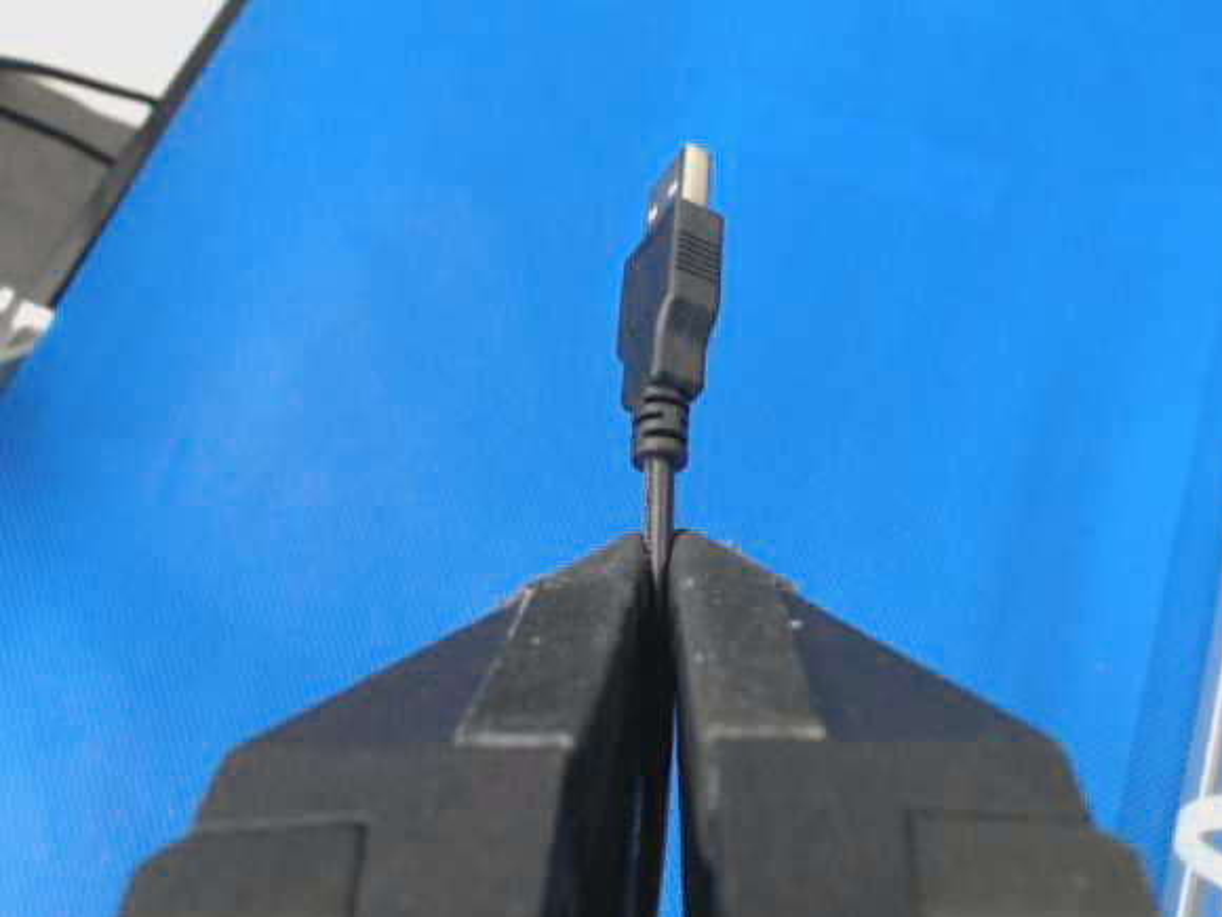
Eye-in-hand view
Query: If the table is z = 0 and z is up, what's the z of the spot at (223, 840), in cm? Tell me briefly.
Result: Relative to the table, the height of the spot at (223, 840) is 18.3cm.
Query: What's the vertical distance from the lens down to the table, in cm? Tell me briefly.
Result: The camera is 24.5cm above the table.
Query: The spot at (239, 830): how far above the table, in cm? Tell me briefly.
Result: Measured up from the table, the spot at (239, 830) is at 18.2cm.
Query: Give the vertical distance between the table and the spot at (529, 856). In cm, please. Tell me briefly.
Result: The spot at (529, 856) is 18.4cm above the table.
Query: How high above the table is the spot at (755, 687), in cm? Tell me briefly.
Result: Measured up from the table, the spot at (755, 687) is at 16.7cm.
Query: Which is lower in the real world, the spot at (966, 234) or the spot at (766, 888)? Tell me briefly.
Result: Of the spot at (966, 234) and the spot at (766, 888), the spot at (966, 234) is lower.
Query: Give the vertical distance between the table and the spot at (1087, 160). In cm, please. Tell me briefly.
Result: Measured up from the table, the spot at (1087, 160) is at 0.0cm.
